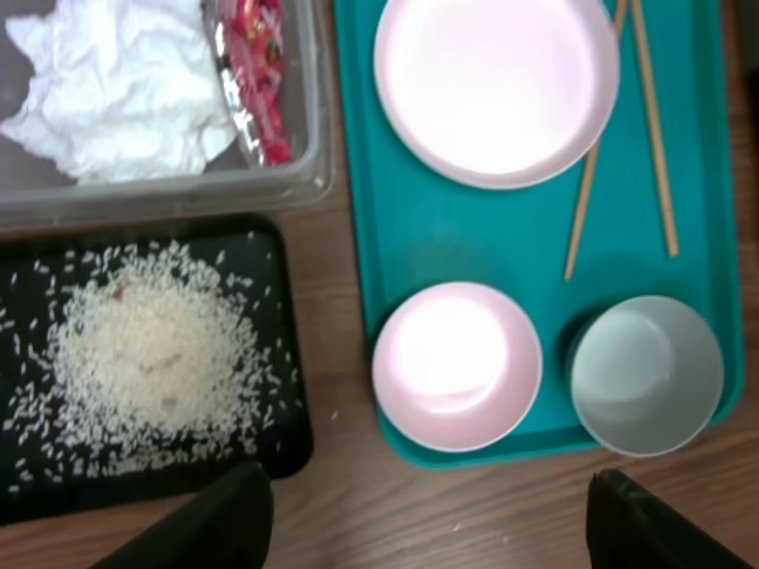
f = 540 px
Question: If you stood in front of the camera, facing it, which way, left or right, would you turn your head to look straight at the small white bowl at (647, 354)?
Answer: Left.

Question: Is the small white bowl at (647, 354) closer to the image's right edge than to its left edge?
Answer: Yes.

